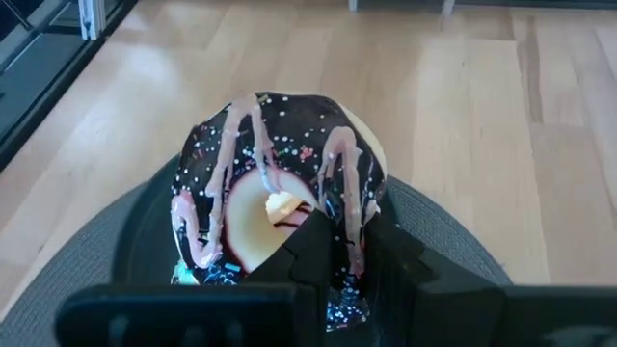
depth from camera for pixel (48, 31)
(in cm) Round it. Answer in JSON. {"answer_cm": 40}
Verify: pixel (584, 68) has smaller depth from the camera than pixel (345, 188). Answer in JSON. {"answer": false}
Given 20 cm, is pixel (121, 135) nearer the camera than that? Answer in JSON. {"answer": false}
